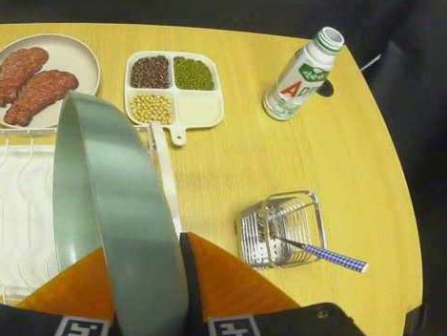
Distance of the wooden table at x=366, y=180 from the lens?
52.5 cm
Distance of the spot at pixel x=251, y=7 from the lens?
63.3 cm
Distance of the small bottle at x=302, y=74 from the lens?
41.1 cm
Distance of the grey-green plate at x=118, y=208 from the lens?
8.8 cm
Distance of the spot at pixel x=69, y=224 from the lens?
21.9 cm
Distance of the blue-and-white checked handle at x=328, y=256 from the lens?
33.2 cm
